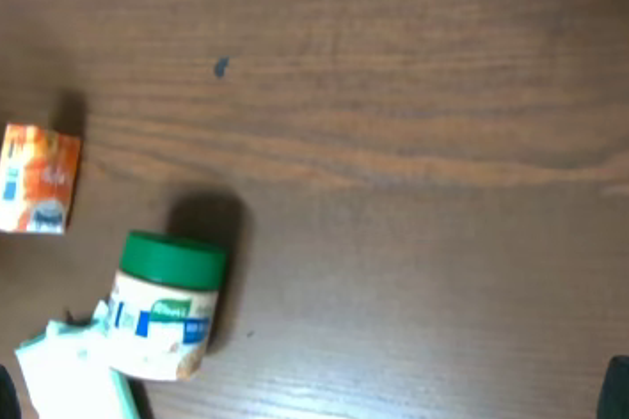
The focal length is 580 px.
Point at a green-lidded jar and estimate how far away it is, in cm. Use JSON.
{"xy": [171, 267], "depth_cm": 34.9}
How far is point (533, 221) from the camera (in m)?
0.352
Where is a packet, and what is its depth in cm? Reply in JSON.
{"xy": [32, 189], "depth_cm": 40.2}
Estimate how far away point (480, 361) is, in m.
0.355
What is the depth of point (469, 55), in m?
0.369
